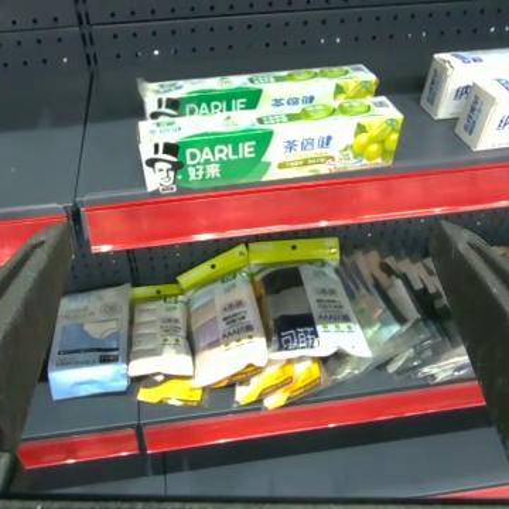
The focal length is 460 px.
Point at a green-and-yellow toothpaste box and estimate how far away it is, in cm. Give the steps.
Position in the image: (204, 153)
Endpoints: (141, 158), (399, 132)
Apparent span = √((399 - 141)² + (158 - 132)²) = 259 px
Real span ≈ 22.2 cm
Distance from the camera = focal length × real span / apparent span = 460 × 22.2 / 259 = 39.4 cm
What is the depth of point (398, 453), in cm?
99.2
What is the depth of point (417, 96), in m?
0.51
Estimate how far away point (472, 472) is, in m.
0.94
